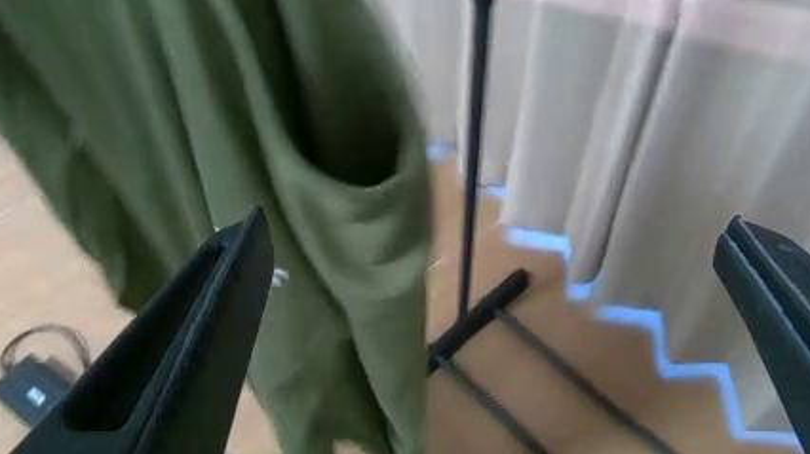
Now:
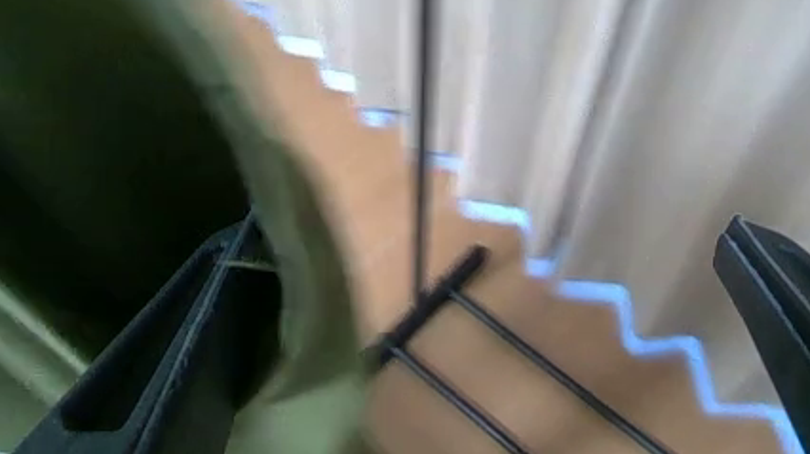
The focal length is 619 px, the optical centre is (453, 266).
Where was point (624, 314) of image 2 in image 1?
[658, 337]
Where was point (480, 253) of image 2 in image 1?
[524, 276]
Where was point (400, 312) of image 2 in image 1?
[448, 326]
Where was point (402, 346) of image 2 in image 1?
[448, 357]
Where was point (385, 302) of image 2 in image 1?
[438, 316]
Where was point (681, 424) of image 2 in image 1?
[707, 445]
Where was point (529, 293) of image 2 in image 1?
[568, 314]
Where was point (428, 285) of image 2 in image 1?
[474, 303]
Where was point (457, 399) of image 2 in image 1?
[494, 407]
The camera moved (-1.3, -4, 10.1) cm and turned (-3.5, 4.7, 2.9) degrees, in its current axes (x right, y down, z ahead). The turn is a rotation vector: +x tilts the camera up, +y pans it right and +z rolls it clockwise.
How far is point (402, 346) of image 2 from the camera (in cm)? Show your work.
In image 1: (448, 357)
Lens distortion: small
With the camera's turn undone = (448, 357) rotated by (3.5, -4.7, -2.9) degrees = (401, 320)
Disparity in y = 320 - 346 = -26 px
Pixels from centre = 320 - 266 = 54 px
Depth = (focal length * move down - pixels from centre * move ahead) / disparity = (619 * (-4) - 54 * 10.1) / (-26) = (-2476 - 545.4) / (-26) = -3021.4 / (-26) = 116.2 cm
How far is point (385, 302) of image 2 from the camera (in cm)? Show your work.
In image 1: (438, 316)
Lens distortion: small
With the camera's turn undone = (438, 316) rotated by (3.5, -4.7, -2.9) degrees = (389, 280)
Disparity in y = 280 - 302 = -22 px
Pixels from centre = 280 - 266 = 14 px
Depth = (focal length * move down - pixels from centre * move ahead) / disparity = (619 * (-4) - 14 * 10.1) / (-22) = (-2476 - 141.4) / (-22) = -2617.4 / (-22) = 119.0 cm
